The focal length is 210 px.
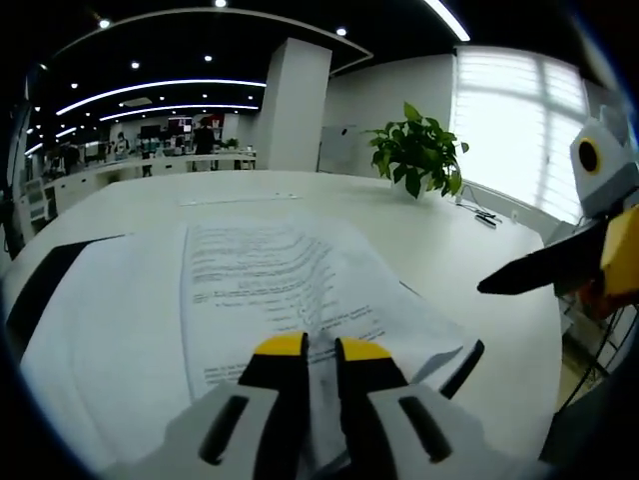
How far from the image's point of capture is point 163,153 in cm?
234.4

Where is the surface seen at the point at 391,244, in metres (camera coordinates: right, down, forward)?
(0.106, 0.008, 0.305)

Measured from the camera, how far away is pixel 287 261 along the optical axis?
0.201m

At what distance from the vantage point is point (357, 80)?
291.2 centimetres

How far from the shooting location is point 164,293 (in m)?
0.127

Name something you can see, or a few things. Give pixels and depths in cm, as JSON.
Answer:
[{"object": "printed page", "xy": [270, 270], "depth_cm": 18.2}, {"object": "potted plant", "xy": [417, 151], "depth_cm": 61.4}]

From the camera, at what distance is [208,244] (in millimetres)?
207

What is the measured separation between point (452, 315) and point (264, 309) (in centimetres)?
16.8

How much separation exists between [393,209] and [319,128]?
2.701 meters

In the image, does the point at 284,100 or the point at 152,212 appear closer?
the point at 152,212

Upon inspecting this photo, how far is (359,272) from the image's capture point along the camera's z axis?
0.644 ft

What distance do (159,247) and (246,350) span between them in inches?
6.90

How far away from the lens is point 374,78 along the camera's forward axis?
2.597 meters

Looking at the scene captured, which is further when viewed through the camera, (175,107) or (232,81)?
(175,107)

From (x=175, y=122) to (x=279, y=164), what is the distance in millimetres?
3296

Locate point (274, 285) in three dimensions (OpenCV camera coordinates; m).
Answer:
(-0.038, 0.037, 0.162)

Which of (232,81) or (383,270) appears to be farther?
(232,81)

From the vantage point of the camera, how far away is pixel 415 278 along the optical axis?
219 mm
